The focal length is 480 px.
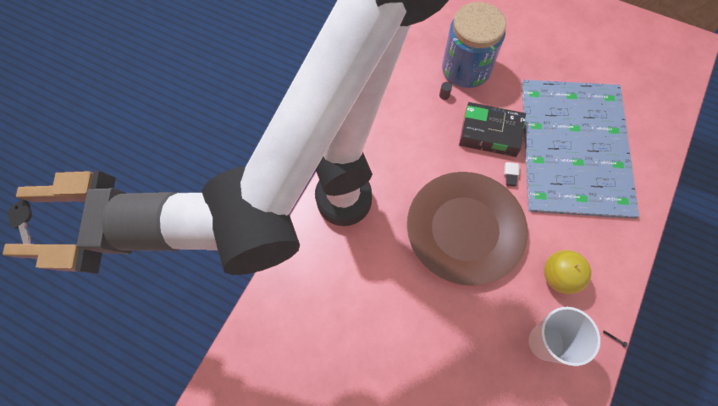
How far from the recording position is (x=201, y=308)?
130.3 centimetres

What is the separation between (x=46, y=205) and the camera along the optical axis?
1.43m

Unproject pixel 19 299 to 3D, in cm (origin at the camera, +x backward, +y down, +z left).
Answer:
(-132.2, 26.6, 93.0)

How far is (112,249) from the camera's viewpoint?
0.43 meters

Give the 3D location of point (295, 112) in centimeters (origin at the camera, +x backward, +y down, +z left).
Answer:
(-35.7, -6.7, 4.7)

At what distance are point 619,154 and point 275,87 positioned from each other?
3.604 feet

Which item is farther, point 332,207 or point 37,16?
point 37,16

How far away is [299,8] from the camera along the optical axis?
1.68 m

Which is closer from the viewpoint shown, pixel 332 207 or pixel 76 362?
pixel 332 207

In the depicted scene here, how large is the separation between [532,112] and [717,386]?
96.5 cm

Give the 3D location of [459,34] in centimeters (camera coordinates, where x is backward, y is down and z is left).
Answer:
(-70.7, -24.8, -14.7)

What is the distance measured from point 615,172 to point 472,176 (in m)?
0.22

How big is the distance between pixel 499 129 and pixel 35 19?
1.73m

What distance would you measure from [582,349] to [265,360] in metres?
0.41

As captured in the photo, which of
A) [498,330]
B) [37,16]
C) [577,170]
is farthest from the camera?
[37,16]

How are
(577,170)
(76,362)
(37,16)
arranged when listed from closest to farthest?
(577,170), (76,362), (37,16)

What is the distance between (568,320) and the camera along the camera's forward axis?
61.2 centimetres

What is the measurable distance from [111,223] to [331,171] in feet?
0.80

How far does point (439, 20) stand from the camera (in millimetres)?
856

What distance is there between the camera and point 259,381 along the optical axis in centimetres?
64.1

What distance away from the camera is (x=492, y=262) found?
0.68 metres

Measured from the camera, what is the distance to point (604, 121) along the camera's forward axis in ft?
2.50
